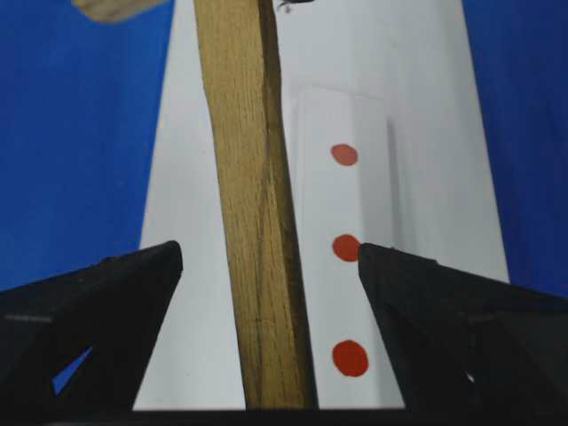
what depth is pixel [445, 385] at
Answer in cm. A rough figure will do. about 12 cm
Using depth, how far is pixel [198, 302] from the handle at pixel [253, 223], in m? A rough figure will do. about 0.18 m
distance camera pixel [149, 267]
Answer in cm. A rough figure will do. about 13 cm
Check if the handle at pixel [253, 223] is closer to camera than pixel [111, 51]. yes
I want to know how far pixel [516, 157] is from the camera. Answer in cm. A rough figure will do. about 40 cm
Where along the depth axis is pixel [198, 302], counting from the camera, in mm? about 302 mm
